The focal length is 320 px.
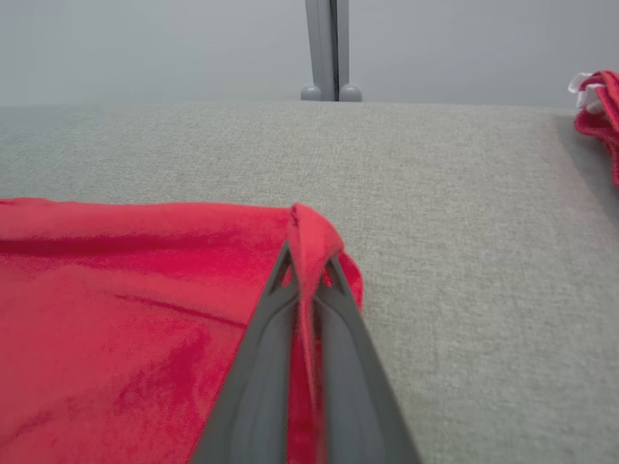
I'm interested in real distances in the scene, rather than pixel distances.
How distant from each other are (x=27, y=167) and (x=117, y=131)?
7.5 centimetres

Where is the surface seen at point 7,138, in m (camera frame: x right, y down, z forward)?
(-0.296, -0.092, 0.298)

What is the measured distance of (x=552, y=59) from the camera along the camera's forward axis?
1.486 feet

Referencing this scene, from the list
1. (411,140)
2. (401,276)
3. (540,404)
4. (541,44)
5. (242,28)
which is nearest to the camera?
(540,404)

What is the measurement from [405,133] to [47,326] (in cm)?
24.8

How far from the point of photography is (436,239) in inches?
6.55

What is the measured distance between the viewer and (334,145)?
235mm

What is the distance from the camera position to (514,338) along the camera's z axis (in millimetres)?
131

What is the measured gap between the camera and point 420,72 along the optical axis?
516mm

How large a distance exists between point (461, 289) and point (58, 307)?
0.621 feet

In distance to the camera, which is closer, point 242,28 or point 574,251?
point 574,251

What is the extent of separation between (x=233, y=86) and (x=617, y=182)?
595 mm

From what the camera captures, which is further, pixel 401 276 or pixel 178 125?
pixel 178 125

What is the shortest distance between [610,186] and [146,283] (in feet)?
0.871

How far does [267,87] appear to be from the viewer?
58.8 cm

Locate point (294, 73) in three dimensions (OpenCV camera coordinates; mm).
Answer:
(-26, -285, 559)

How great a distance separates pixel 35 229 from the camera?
164 millimetres

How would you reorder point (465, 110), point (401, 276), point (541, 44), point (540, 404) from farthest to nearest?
1. point (541, 44)
2. point (465, 110)
3. point (401, 276)
4. point (540, 404)

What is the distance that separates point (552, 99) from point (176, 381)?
0.639 metres

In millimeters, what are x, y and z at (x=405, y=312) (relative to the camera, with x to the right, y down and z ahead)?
(43, 36, 141)

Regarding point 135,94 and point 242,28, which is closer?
point 242,28

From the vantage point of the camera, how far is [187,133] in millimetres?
266

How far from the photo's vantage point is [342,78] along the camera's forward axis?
556 millimetres
